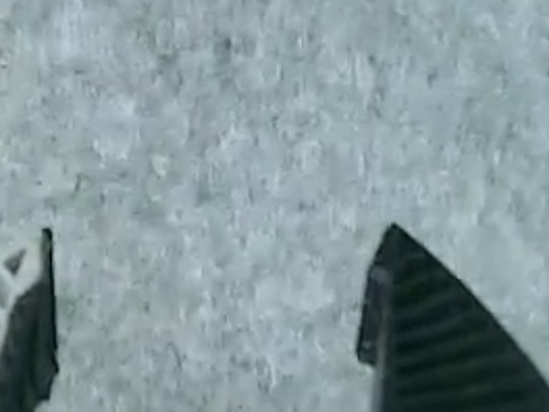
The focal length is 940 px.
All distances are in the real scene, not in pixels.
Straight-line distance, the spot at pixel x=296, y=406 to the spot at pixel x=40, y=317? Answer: 13.1 cm
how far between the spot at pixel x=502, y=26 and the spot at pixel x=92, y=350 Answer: 14.6 cm
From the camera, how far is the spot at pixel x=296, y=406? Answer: 24.0 cm
